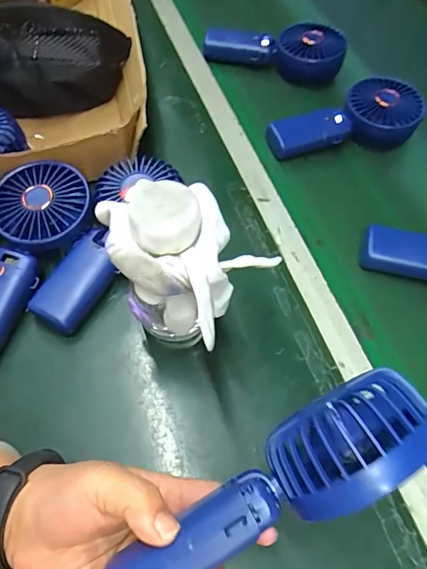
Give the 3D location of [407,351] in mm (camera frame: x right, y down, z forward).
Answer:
(177, 62, 383)

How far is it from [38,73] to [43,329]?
0.266m

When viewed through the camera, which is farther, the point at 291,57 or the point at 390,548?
the point at 291,57

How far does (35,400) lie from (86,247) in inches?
5.23

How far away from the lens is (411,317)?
39.9 cm

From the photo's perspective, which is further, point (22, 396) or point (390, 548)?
point (22, 396)

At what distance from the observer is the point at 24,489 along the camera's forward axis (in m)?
0.235

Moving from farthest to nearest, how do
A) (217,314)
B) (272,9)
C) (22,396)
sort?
(272,9) → (22,396) → (217,314)

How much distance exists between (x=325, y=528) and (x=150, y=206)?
0.250m

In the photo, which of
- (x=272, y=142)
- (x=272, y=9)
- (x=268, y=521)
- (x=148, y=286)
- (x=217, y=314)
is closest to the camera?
(x=268, y=521)

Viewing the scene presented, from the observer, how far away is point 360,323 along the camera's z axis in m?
0.389

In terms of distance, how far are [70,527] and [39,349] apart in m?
0.171

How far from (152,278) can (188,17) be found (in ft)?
3.297

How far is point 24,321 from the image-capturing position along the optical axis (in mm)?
355

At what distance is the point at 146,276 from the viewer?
24.3 cm

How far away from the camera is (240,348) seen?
36.4 centimetres

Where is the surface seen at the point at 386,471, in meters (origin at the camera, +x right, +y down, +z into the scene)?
(0.075, 0.081, 0.181)

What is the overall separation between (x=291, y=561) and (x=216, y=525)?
0.124 metres

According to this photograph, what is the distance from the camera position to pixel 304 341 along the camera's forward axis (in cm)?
36.4

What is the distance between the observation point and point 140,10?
0.588 metres

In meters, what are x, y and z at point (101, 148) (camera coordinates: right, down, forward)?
(-0.111, -0.135, 0.415)

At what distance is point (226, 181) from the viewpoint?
449mm

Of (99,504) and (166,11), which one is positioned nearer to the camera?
(99,504)
